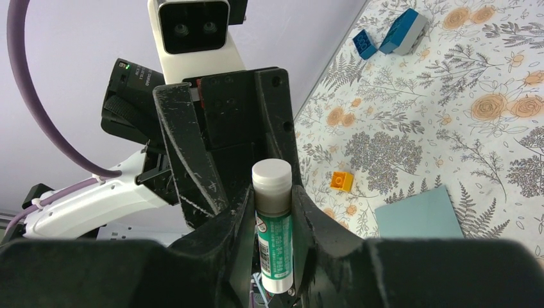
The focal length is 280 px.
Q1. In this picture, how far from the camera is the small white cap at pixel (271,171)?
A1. Approximately 5 inches.

